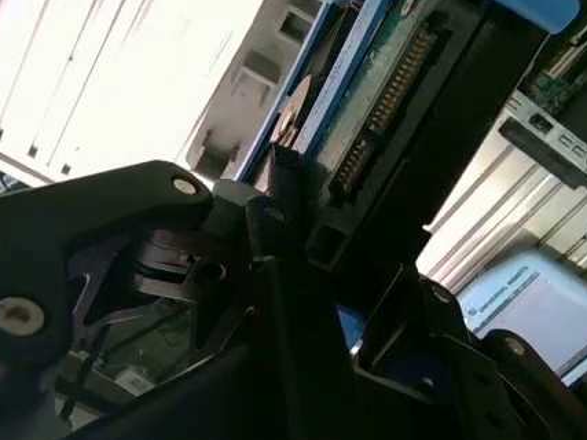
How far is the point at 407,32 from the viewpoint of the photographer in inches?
4.73

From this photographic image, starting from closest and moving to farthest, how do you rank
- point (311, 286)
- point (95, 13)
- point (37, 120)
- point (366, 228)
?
point (311, 286), point (366, 228), point (95, 13), point (37, 120)

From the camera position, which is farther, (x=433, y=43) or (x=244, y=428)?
(x=433, y=43)

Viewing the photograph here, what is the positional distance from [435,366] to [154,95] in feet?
1.761

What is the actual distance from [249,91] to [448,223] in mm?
280

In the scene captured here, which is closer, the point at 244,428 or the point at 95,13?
the point at 244,428

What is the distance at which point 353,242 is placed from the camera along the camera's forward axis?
123 millimetres

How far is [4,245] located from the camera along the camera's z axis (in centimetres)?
7.6

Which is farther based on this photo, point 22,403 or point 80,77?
point 80,77

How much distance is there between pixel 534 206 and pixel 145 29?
0.472m

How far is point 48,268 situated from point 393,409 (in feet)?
0.186

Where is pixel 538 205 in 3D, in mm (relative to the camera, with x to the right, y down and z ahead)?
(286, -17, 636)

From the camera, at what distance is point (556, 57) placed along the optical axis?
488 millimetres

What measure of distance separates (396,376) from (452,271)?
0.602m

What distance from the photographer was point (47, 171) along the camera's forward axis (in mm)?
627

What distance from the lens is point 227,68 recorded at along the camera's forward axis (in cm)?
56.4

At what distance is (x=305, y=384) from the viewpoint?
7.3 centimetres

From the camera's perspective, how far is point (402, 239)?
0.123 m

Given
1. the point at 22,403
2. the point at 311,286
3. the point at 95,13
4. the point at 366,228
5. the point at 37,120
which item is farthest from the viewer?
the point at 37,120

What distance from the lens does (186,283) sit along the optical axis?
109mm

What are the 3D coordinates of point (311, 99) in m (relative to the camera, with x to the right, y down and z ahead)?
(0.006, -0.040, 0.185)

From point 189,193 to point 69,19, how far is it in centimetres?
51.8

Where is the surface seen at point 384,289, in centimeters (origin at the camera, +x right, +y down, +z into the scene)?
(2.1, 1.6, 12.7)
